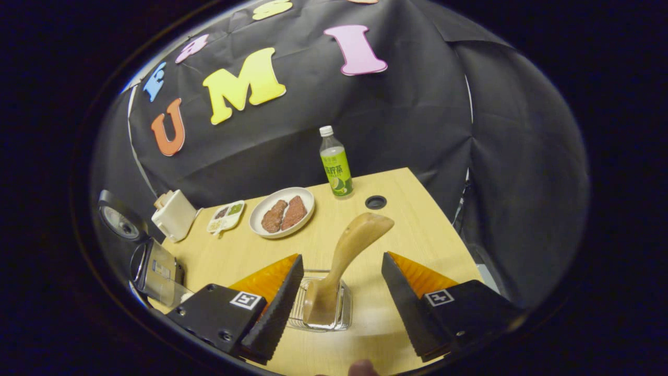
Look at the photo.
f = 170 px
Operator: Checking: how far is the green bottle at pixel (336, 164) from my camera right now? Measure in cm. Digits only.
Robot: 38.9
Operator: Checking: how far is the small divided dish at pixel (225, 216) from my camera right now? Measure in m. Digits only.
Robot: 0.503
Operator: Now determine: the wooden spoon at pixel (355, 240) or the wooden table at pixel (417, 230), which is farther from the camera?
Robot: wooden table
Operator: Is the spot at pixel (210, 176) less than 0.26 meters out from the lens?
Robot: no
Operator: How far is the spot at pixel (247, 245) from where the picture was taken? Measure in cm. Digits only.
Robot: 37.6
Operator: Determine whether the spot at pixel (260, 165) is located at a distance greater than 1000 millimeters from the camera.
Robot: no
